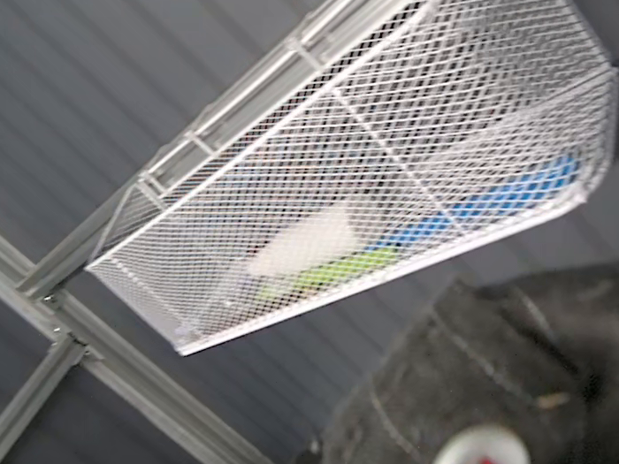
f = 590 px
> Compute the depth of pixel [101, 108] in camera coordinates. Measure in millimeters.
558 mm
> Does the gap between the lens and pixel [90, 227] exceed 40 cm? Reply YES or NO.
YES
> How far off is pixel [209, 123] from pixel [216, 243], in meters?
0.110 m
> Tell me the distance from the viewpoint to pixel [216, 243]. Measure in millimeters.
401 mm
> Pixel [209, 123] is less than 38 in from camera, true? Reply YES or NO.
YES
